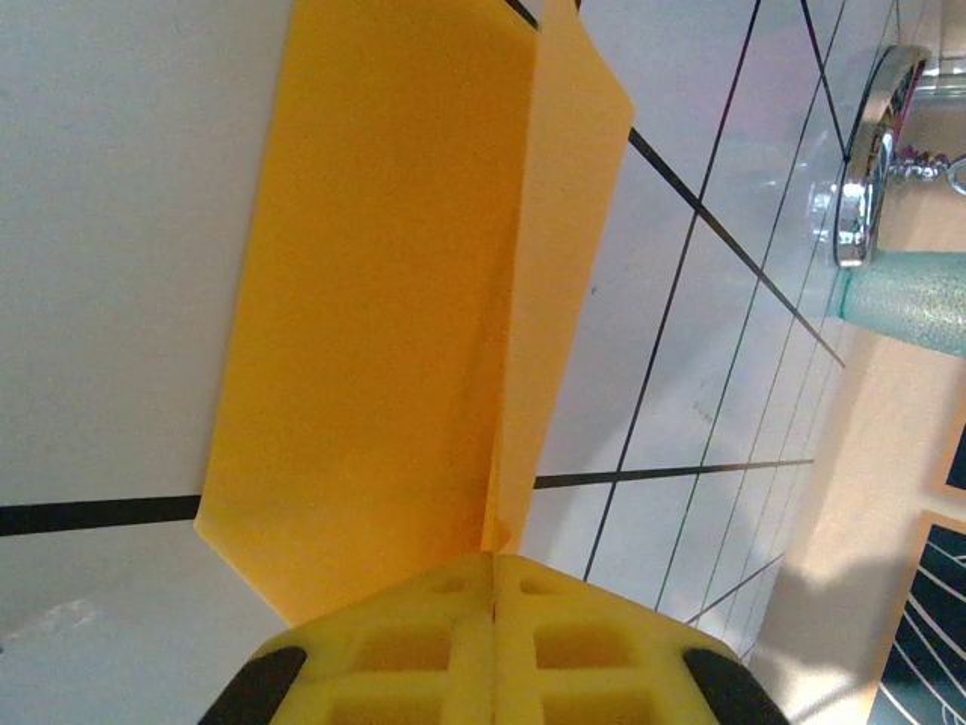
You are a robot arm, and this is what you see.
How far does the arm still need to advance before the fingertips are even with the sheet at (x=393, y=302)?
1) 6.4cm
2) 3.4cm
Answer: 2)
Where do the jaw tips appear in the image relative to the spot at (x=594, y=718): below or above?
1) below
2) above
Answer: 2)
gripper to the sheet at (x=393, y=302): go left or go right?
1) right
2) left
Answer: 2)
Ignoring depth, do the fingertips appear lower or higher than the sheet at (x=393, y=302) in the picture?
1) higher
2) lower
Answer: 2)
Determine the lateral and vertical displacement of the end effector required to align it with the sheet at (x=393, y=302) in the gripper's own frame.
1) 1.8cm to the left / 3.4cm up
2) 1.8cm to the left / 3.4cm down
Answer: 1)
